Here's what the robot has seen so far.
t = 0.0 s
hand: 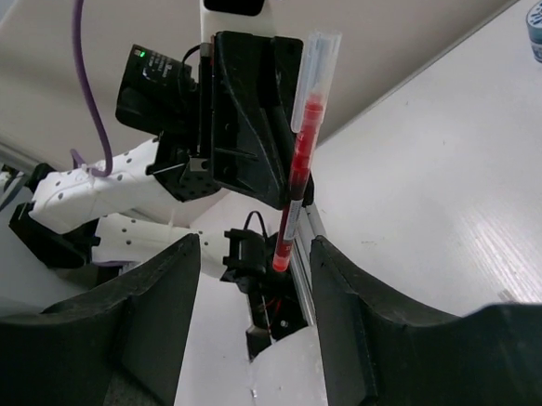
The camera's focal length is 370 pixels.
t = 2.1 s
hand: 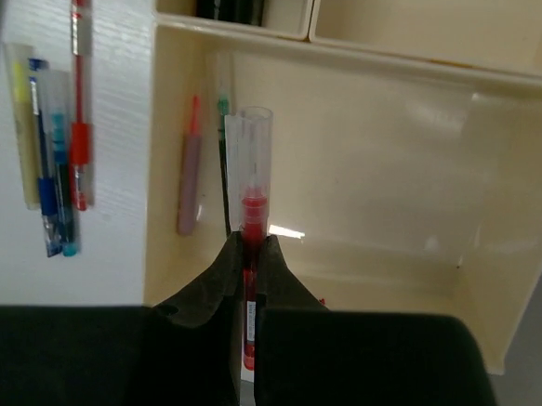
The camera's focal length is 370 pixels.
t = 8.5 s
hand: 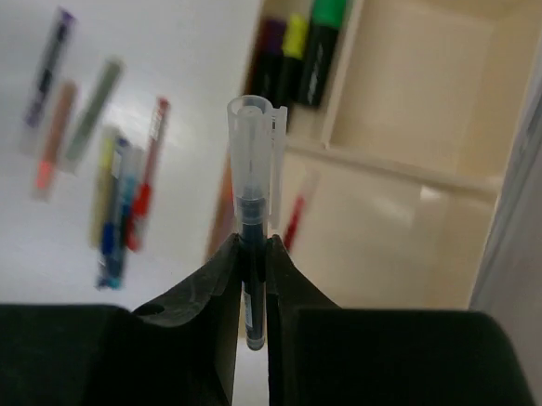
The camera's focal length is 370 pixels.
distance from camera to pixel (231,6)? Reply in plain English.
Looking through the camera, pixel (231,6) is about 342 mm away.
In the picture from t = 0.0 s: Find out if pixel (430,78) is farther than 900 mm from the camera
nope
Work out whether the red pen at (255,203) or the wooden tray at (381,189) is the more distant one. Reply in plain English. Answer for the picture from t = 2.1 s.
Of the red pen at (255,203) and the wooden tray at (381,189), the more remote from the camera is the wooden tray.
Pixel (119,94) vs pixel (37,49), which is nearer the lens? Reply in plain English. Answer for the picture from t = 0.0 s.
When pixel (119,94) and pixel (37,49) are compared by distance to the camera, the closer is pixel (119,94).
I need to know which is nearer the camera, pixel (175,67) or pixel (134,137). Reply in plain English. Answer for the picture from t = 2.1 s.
Between pixel (134,137) and pixel (175,67), the nearer to the camera turns out to be pixel (175,67).
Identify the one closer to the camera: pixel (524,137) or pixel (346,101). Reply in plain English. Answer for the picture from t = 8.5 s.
Comparing how far pixel (524,137) and pixel (346,101) are from the camera, the nearer is pixel (346,101).
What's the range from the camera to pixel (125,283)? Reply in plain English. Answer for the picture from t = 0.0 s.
Relative to the camera, pixel (125,283) sits at a depth of 93 mm.
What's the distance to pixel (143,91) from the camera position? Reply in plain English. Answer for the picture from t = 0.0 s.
Relative to the camera, pixel (143,91) sits at a depth of 293 mm.
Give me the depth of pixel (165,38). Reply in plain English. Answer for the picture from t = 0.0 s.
Pixel (165,38) appears at a camera distance of 594 mm.
